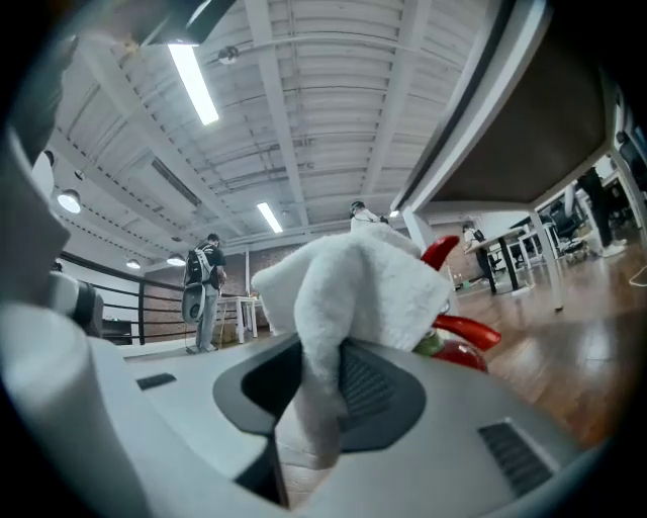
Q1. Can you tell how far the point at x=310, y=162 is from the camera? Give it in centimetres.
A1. ~254.7 centimetres

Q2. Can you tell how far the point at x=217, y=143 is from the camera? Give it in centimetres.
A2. ~174.5 centimetres

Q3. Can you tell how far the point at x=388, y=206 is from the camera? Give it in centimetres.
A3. ~424.1 centimetres

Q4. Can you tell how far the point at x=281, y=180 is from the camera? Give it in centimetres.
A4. ~282.6 centimetres

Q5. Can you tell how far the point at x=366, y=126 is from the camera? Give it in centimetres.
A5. ~196.9 centimetres

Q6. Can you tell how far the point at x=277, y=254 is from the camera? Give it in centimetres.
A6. ~435.0 centimetres

